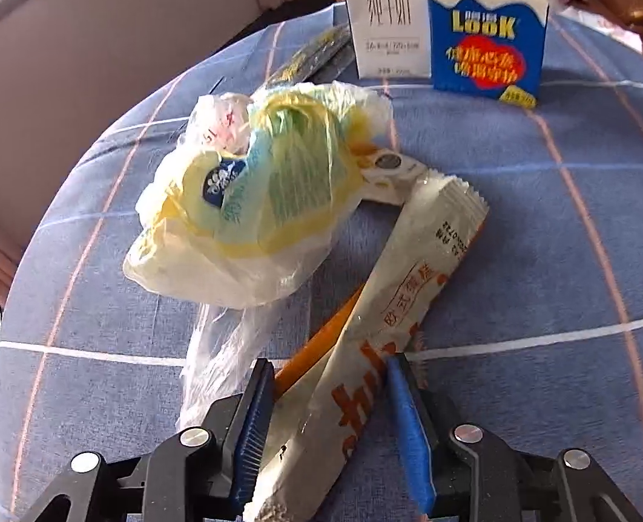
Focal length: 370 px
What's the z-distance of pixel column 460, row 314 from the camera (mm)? About 135 millimeters.
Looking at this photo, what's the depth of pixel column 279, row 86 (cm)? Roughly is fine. About 24 centimeters.
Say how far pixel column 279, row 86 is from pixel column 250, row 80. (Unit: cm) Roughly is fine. About 5 centimeters.
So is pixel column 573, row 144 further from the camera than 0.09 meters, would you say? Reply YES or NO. YES.
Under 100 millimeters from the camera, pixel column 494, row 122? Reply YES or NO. NO.
